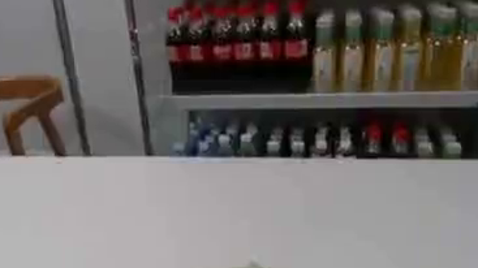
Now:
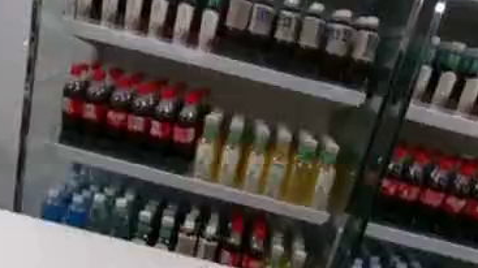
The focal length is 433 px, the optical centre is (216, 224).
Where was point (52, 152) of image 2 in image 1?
[168, 106]
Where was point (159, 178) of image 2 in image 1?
[280, 103]
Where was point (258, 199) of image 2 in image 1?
[394, 97]
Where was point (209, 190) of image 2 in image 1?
[336, 102]
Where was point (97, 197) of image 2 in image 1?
[220, 139]
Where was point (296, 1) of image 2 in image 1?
out of view
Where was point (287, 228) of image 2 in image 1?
[429, 122]
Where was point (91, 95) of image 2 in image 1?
[193, 36]
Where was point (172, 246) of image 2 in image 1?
hidden
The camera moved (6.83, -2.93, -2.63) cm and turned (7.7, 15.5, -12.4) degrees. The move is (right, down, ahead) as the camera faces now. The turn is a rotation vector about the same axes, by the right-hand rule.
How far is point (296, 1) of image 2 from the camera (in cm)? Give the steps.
Same point in image 1: out of view, so can't triangulate
Estimated depth ≈ 119.2 cm
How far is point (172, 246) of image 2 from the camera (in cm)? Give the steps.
Same point in image 1: hidden, so can't triangulate
Estimated depth ≈ 140.5 cm
